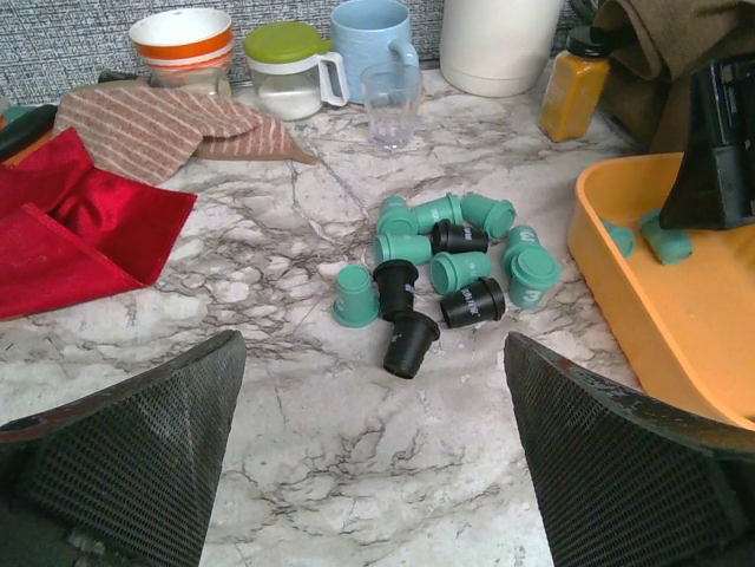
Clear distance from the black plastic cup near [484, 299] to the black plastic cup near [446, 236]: 4 cm
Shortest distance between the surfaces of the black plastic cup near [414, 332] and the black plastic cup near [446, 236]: 8 cm
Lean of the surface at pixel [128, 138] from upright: 41 degrees
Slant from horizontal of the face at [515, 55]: 87 degrees
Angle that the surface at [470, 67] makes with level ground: 87 degrees
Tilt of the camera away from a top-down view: 39 degrees
